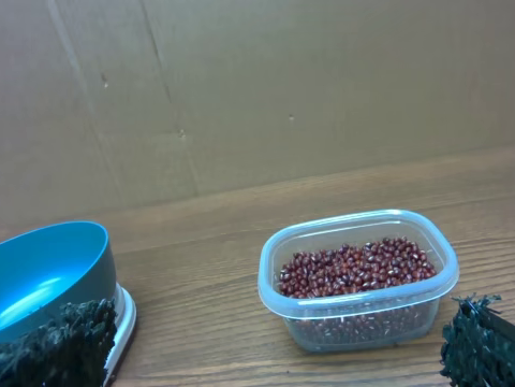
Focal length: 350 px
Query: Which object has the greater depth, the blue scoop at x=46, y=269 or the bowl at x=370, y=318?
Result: The blue scoop.
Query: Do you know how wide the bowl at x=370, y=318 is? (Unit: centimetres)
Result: 15.2 centimetres.
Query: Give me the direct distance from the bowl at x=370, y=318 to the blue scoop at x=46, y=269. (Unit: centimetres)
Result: 35.1 centimetres.
